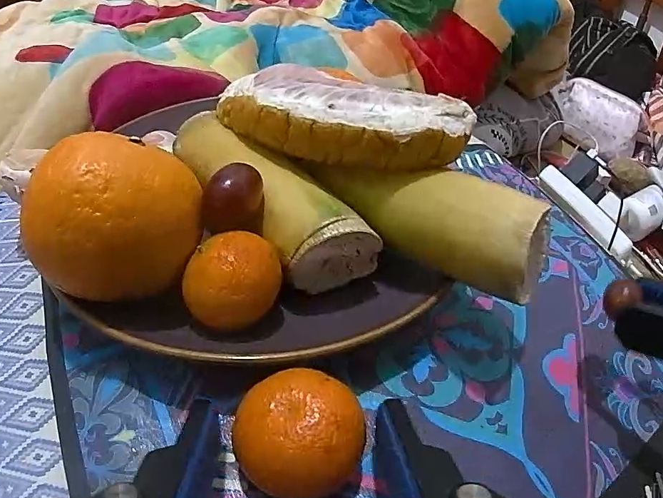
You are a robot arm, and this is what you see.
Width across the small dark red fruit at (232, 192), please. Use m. 0.020
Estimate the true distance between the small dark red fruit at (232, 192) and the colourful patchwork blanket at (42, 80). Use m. 0.417
